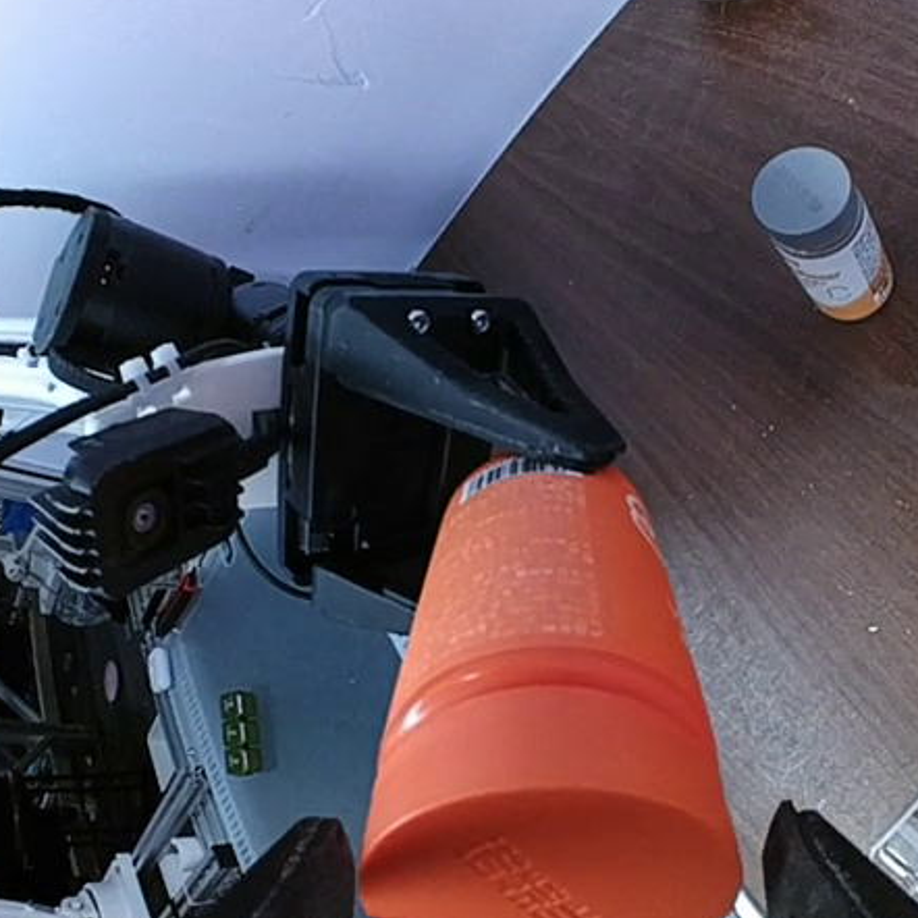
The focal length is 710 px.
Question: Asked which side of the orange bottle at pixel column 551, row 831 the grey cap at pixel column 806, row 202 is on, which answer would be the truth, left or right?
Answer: Right

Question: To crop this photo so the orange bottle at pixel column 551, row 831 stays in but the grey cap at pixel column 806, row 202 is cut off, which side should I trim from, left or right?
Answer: Right

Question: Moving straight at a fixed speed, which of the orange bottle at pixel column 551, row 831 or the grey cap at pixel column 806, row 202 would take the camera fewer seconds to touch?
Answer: The orange bottle

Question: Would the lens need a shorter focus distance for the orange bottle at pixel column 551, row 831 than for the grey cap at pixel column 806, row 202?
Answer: Yes

